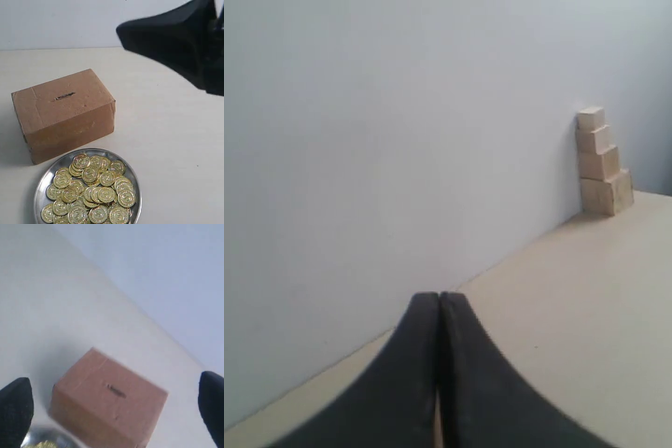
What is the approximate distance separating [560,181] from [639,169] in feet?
0.983

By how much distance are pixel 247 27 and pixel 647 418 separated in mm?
640

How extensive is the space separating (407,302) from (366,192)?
227 millimetres

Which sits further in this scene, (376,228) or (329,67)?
(376,228)

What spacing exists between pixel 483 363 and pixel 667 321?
0.683 meters

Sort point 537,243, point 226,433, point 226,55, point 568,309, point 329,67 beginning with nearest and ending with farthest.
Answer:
1. point 226,55
2. point 329,67
3. point 226,433
4. point 568,309
5. point 537,243

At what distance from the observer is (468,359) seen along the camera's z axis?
8.5cm

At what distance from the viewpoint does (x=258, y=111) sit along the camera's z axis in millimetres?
553

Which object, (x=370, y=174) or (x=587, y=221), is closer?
(x=370, y=174)

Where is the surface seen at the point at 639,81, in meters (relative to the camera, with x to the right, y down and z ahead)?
(0.435, -0.327, 1.053)

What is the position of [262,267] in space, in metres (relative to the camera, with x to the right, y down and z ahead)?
(-0.249, 0.058, 0.619)

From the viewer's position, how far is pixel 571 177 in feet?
3.292

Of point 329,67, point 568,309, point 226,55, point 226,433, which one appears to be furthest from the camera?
point 568,309

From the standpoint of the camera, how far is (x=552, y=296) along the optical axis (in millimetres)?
787

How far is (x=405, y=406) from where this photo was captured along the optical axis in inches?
2.73

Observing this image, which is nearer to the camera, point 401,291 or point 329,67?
point 329,67

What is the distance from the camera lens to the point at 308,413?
662 mm

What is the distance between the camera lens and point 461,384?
0.077m

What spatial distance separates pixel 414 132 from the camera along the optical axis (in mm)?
706

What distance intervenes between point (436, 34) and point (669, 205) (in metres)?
0.624

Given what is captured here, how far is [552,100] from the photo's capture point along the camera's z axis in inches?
34.96

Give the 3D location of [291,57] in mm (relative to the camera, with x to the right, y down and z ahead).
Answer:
(-193, -206, 558)

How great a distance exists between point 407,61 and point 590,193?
52.5cm
